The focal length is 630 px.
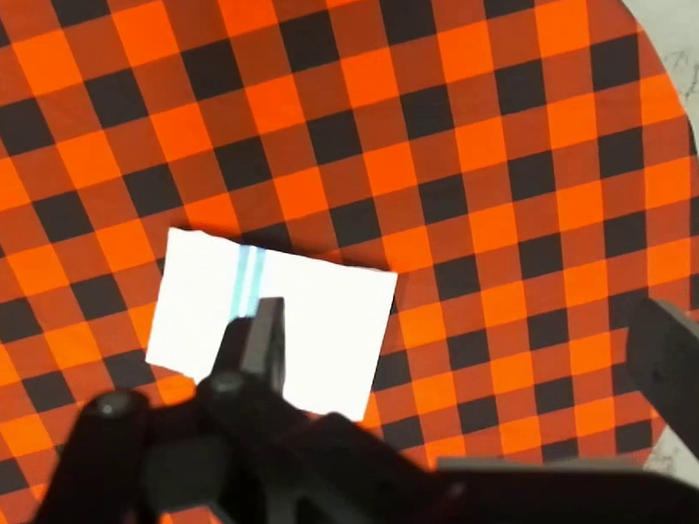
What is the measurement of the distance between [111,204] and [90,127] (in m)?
0.07

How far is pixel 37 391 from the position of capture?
607 millimetres

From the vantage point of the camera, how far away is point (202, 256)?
1.824 feet

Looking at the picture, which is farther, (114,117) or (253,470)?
(114,117)

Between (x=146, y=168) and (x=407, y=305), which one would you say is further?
(x=407, y=305)

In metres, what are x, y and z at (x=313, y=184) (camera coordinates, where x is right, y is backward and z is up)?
(-0.032, -0.542, 0.068)

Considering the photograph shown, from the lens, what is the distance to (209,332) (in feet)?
1.93

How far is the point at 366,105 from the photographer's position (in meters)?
0.52

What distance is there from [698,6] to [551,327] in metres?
0.85

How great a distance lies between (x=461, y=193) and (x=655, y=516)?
482mm

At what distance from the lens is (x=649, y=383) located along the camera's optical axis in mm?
155

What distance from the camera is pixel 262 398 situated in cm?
11.1

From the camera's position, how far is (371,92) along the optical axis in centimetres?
51.5

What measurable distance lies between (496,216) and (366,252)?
122mm

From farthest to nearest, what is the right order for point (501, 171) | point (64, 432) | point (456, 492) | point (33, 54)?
1. point (64, 432)
2. point (501, 171)
3. point (33, 54)
4. point (456, 492)

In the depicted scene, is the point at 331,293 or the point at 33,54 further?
the point at 331,293

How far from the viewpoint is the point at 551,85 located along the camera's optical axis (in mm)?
527

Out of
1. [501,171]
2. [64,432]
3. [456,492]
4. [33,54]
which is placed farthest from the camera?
[64,432]

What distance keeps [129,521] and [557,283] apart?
57.1 centimetres

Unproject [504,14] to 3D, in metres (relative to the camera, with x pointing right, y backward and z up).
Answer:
(0.124, -0.500, 0.198)

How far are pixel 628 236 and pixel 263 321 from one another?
534 millimetres

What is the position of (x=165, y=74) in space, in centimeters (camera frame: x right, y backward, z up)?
(-14.7, -49.5, 15.0)

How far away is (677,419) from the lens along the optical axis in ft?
0.47
